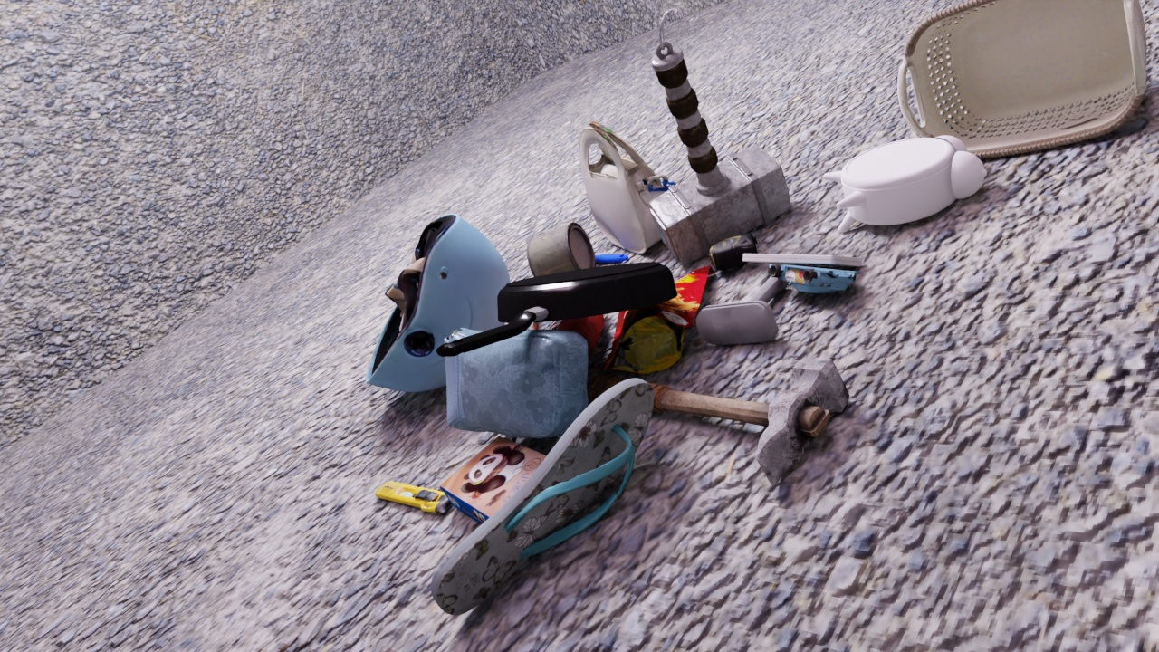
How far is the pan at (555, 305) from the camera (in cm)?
87.3
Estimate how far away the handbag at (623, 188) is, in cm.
126.9
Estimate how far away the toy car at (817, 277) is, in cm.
90.5
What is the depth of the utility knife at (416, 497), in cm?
94.8
